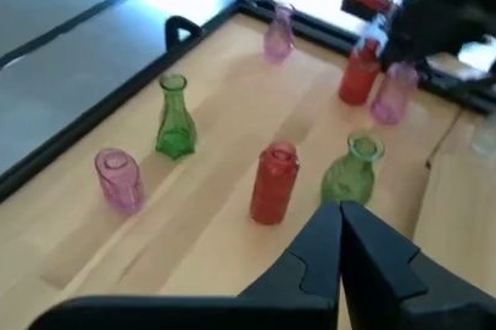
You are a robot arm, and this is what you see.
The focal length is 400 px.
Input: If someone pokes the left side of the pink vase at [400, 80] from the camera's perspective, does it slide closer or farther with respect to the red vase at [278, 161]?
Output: Farther
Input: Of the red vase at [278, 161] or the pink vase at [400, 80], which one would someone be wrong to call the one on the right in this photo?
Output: The red vase
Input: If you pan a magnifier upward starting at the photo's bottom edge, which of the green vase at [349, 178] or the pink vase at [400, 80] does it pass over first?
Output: The green vase
